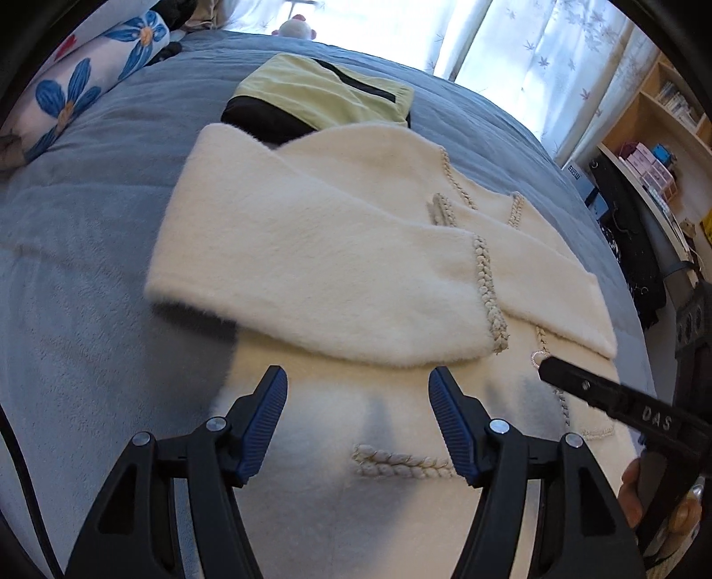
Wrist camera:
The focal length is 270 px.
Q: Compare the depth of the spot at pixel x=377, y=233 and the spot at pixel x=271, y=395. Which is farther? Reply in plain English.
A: The spot at pixel x=377, y=233 is the farther one.
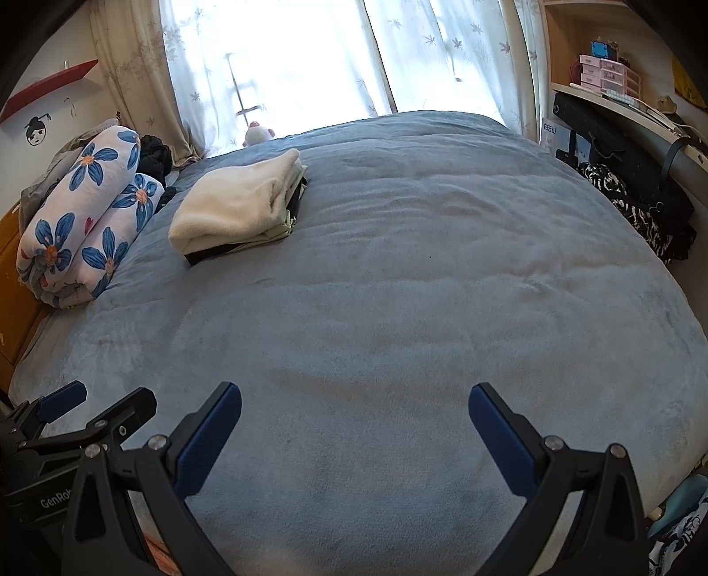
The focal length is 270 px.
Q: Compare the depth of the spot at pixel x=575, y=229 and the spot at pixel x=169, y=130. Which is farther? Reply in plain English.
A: The spot at pixel x=169, y=130 is the farther one.
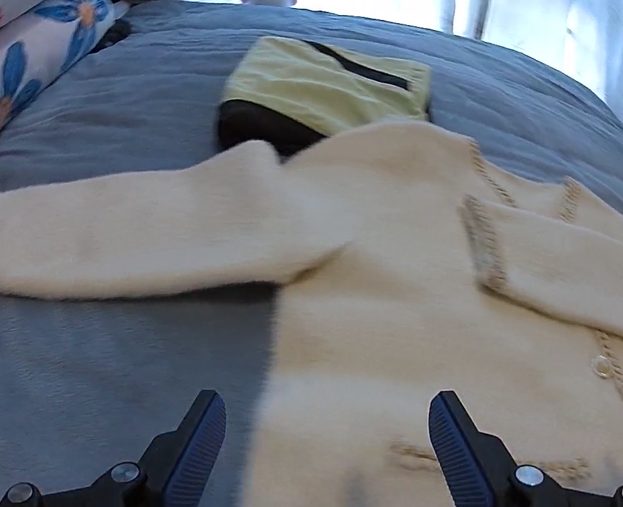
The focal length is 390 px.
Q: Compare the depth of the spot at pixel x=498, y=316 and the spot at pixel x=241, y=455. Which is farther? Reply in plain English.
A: The spot at pixel x=498, y=316 is the farther one.
